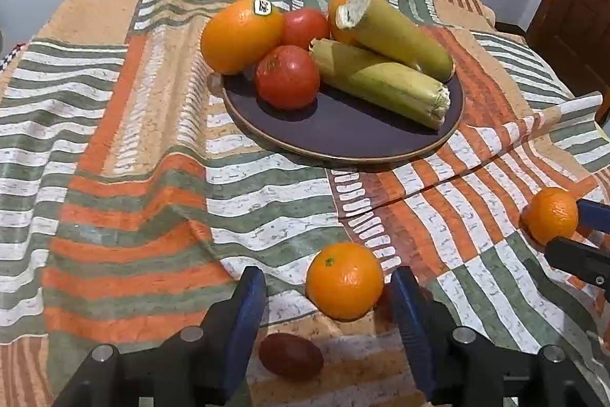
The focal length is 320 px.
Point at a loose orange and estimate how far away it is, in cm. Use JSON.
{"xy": [344, 281], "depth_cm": 12.8}
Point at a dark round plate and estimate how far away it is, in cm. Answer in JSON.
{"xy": [344, 132], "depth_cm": 21.4}
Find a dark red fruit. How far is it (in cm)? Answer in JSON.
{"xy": [291, 356], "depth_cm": 11.7}
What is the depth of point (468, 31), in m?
0.336
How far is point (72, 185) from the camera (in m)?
0.158
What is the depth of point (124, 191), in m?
0.176
